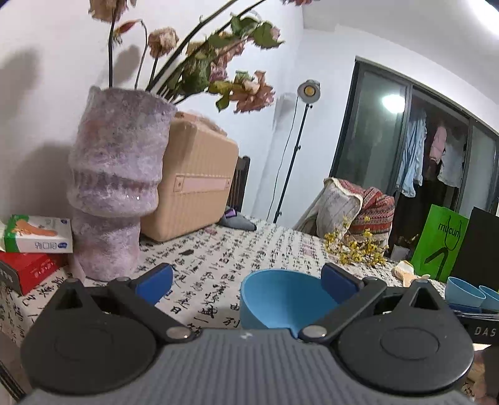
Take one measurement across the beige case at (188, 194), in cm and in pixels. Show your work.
True span ≈ 23.2 cm
Edge pixels: (176, 236), (210, 127)
Apparent span = √((210 - 176)² + (236 - 127)²) = 114 px
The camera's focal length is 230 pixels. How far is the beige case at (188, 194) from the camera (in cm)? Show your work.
Depth = focal length × true span / apparent span = 230 × 23.2 / 114 = 46.8 cm
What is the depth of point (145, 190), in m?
0.267
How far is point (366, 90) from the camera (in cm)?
197.3
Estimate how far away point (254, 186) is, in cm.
192.7
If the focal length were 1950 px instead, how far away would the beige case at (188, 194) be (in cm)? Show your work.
Depth = focal length × true span / apparent span = 1950 × 23.2 / 114 = 396.8 cm
